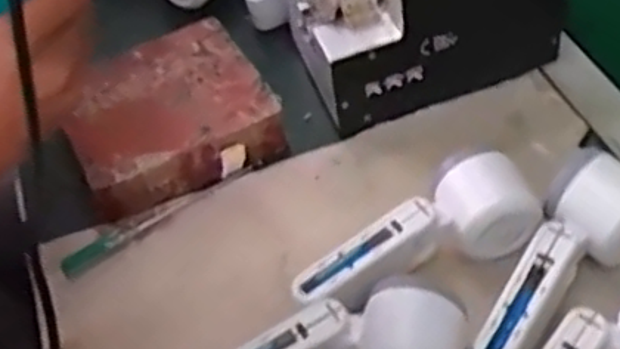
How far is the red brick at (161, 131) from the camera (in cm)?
66.8
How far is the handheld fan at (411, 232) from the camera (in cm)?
55.8
